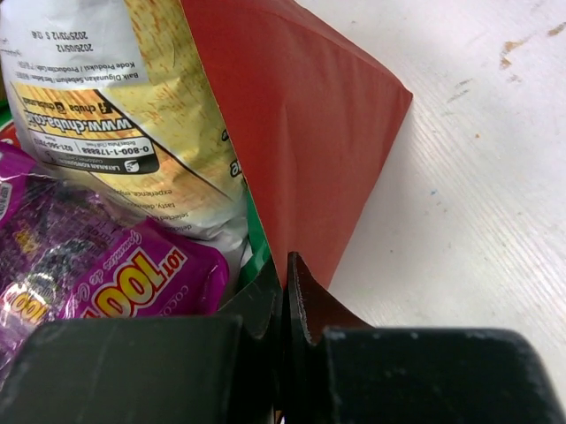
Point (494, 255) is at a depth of 284 millimeters.
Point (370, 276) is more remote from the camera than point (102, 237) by 180 millimeters.
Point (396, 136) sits 318 millimeters from the camera.
